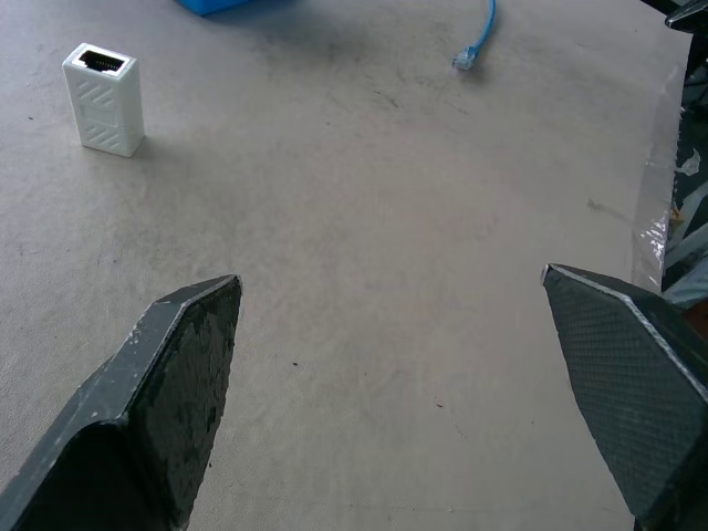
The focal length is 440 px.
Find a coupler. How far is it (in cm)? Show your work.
Position in the image: (106, 97)
Opposite edges: (99, 46), (107, 151)
Span in pixels = sqrt((107 - 99)^2 + (151 - 46)^2) = 105 px
True span ≈ 4.2 cm
Distance = focal length * true span / span in pixels = 440 * 4.2 / 105 = 17.6 cm
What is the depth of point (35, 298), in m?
0.14
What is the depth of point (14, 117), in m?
0.19
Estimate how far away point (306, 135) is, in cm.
23.2
